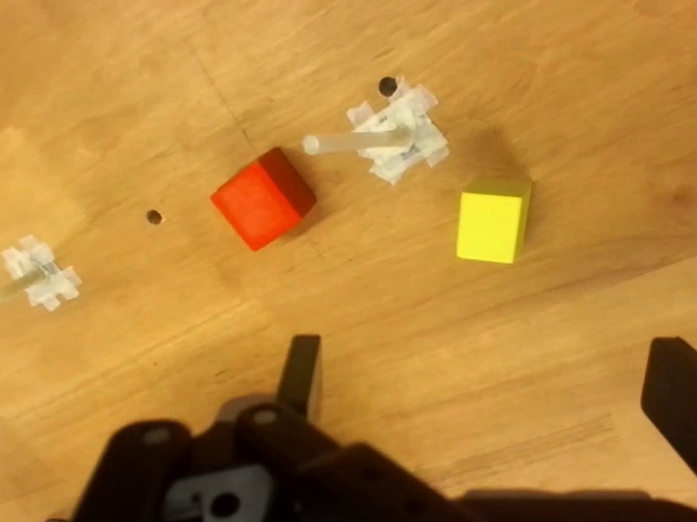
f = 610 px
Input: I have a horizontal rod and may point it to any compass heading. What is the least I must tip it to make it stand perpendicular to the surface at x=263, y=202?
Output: About 90°
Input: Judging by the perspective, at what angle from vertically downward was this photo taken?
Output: About 28°
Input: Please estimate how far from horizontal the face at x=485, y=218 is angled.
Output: About 10°
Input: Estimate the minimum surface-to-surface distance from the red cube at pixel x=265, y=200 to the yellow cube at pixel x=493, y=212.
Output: About 8 cm
